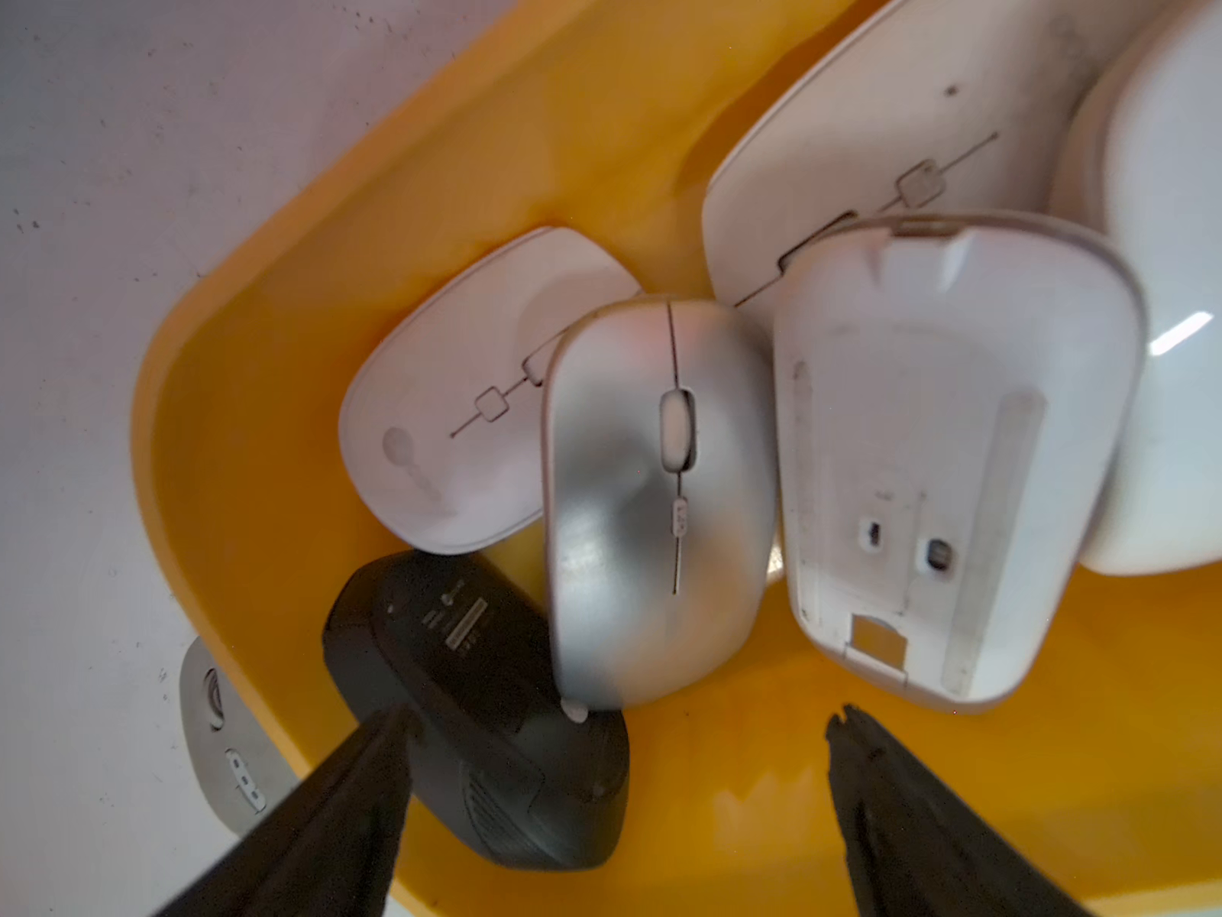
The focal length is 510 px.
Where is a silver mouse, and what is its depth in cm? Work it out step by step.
Pixel: (651, 490)
Edge pixels: (657, 296), (662, 696)
Span in pixels = sqrt((662 - 657)**2 + (696 - 296)**2) = 400 px
Actual span ~ 9.7 cm
Depth = focal length * actual span / span in pixels = 510 * 9.7 / 400 = 12.4 cm
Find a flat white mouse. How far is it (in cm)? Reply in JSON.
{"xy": [453, 399], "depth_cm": 12.9}
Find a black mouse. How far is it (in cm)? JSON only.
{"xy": [487, 716], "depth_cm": 12.6}
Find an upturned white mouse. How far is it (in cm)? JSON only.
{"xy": [945, 475], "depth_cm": 9.3}
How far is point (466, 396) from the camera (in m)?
0.128
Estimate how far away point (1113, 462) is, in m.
0.091
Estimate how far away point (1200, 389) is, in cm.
8.4
